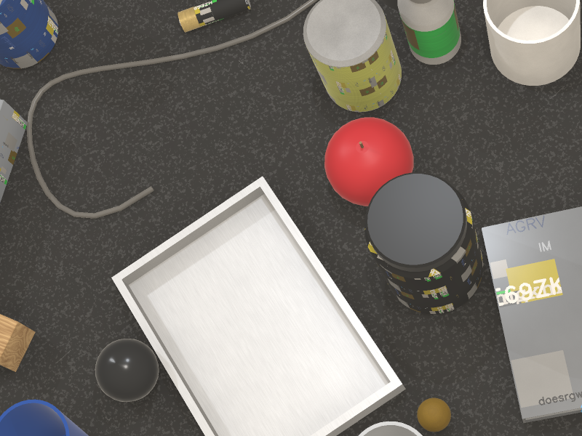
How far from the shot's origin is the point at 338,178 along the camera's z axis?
1.160m

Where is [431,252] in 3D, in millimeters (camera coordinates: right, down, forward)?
(110, 27, 1034)

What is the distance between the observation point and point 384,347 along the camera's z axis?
1.165 meters

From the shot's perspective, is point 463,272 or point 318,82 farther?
point 318,82

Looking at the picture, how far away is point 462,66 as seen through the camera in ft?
4.048

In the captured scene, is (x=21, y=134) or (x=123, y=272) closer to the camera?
(x=123, y=272)

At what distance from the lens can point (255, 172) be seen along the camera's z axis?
4.084 ft

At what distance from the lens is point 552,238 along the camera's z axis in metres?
1.142

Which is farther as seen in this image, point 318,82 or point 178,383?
point 318,82

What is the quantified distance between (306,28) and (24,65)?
1.077ft

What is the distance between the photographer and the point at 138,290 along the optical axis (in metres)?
1.229

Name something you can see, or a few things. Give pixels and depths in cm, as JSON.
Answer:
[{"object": "can", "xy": [353, 53], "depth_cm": 114.0}]

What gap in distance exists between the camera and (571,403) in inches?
43.07

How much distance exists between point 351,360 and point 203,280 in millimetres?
161

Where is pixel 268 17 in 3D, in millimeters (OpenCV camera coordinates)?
(-22, -197, 1294)

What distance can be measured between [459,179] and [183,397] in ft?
1.041

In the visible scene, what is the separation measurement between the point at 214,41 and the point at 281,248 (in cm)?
23.0

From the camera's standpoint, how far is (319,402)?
1.159 meters
